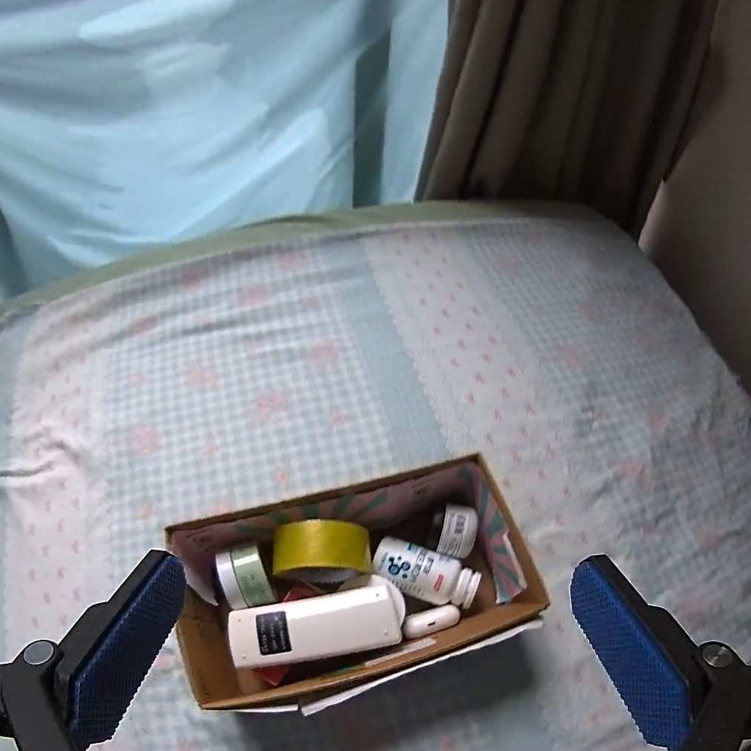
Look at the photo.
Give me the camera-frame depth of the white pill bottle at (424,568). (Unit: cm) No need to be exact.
44 cm.
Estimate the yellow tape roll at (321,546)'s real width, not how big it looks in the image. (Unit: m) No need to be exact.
0.05 m.
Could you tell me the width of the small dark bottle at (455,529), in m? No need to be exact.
0.05 m.
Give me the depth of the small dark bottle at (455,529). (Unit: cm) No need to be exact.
45 cm.
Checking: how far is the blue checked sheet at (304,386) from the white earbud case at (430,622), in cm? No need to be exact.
34 cm.
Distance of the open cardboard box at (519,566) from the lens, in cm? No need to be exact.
41 cm.
